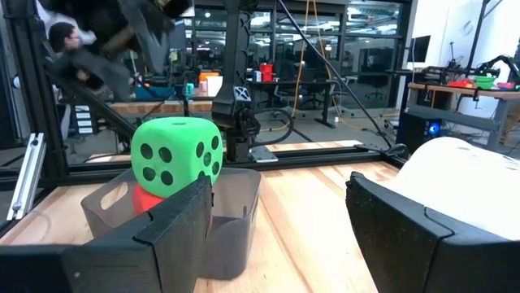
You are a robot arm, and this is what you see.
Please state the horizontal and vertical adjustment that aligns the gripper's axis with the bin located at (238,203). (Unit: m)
0.041 to the left / 0.163 down
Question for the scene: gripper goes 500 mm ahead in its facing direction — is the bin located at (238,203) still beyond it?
No.
